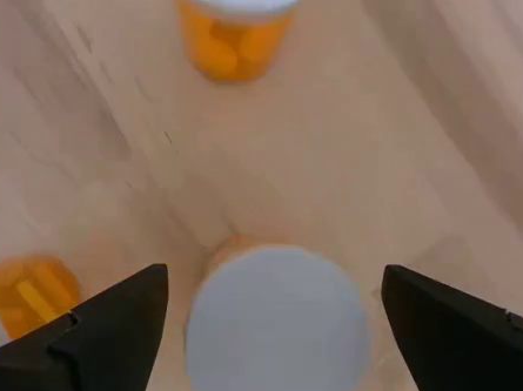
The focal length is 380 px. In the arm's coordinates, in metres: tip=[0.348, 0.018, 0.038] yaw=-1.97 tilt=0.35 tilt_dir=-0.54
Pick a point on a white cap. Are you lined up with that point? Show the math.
White cap: at (276, 328)
Going straight down, the gripper lands at: (279, 278)
Offset right in the image ~ -0.003 m
Offset up in the image ~ -0.008 m
Image right, in the arm's axes = (cos(yaw), sin(yaw)) = (cos(-1.97), sin(-1.97)) = (-0.389, -0.921)
Image up, in the arm's axes = (-sin(yaw), cos(yaw)) = (0.921, -0.389)
Move = offset right * image right + offset up * image up = -0.003 * (-0.389, -0.921) + (-0.008) * (0.921, -0.389) = (-0.006, 0.006) m
New position = tip + move = (0.348, 0.018) + (-0.006, 0.006) = (0.342, 0.024) m
Length of the move = sqrt((-0.006)**2 + 0.006**2) = 0.008 m
Lined up (within 0.02 m)? 0.008 < 0.02, so yes
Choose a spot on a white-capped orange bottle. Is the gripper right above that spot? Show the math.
White-capped orange bottle: at (235, 59)
Going straight down, the gripper lands at: (279, 278)
Offset right in the image ~ -0.011 m
Offset up in the image ~ 0.076 m
Image right, in the arm's axes = (cos(yaw), sin(yaw)) = (cos(-1.97), sin(-1.97)) = (-0.389, -0.921)
Image up, in the arm's axes = (-sin(yaw), cos(yaw)) = (0.921, -0.389)
Move = offset right * image right + offset up * image up = -0.011 * (-0.389, -0.921) + 0.076 * (0.921, -0.389) = (0.074, -0.019) m
New position = tip + move = (0.348, 0.018) + (0.074, -0.019) = (0.422, -0.001) m
Length of the move = sqrt(0.074**2 + (-0.019)**2) = 0.076 m
Lined up (within 0.02 m)? 0.076 >= 0.02, so no
